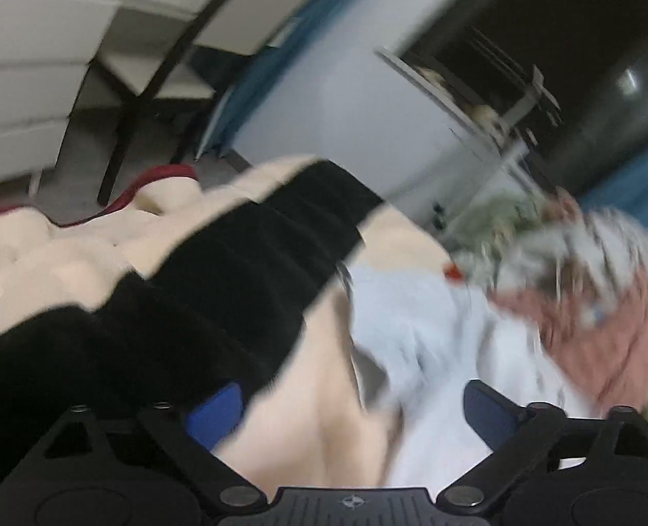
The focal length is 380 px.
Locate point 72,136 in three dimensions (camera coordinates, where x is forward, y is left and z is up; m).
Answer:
(1.215, 0.987, 0.511)

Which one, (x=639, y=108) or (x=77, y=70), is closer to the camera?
(x=77, y=70)

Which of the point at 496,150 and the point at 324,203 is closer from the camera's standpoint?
the point at 324,203

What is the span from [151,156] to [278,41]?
700mm

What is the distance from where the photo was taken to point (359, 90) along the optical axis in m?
1.528

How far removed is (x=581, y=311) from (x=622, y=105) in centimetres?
104.0

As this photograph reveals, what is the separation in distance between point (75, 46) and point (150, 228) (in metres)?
0.867

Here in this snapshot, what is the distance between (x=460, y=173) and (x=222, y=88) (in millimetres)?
901

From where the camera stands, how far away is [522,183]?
1.363 metres

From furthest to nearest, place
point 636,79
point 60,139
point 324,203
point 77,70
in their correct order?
point 636,79 > point 60,139 > point 77,70 > point 324,203

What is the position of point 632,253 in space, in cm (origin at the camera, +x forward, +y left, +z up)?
(98.8, -102.7, 5.5)

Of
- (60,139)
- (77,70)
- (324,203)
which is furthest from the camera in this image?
(60,139)

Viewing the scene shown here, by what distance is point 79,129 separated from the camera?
49.83 inches

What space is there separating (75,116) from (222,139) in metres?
0.719

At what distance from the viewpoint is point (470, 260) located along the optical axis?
3.861 ft

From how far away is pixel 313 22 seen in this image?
1.401 m

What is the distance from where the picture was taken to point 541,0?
119.2 centimetres

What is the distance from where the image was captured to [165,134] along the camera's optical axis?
1.615 m

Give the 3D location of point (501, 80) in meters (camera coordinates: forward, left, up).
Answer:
(1.414, -0.750, 0.810)

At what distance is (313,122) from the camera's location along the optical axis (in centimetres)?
163.2

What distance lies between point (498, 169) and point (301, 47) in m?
0.992

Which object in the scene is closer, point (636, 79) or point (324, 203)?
point (324, 203)

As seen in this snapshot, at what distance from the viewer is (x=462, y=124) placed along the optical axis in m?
1.415
